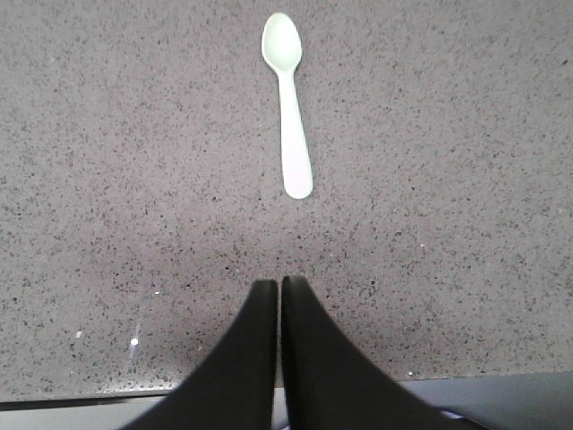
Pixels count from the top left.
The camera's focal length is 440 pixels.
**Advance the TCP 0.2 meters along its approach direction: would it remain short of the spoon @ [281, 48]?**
Yes

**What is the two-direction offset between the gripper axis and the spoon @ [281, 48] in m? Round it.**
Right 0.01 meters, up 0.05 meters

